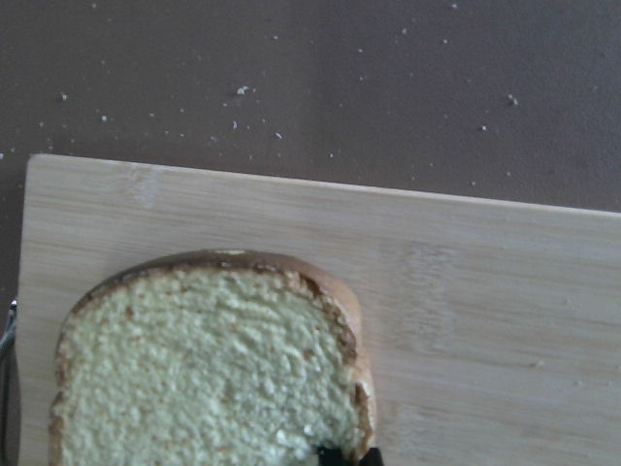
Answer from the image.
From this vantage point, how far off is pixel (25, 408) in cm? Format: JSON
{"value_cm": 18.7}
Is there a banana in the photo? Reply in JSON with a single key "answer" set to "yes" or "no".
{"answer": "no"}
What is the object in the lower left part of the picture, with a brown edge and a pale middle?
A slice of bread
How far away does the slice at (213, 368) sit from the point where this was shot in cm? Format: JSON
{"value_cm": 14.5}
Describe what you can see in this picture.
A slice of bread with a brown crust lies on a light wooden board, which sits on a dark surface scattered with crumbs.
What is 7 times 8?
56
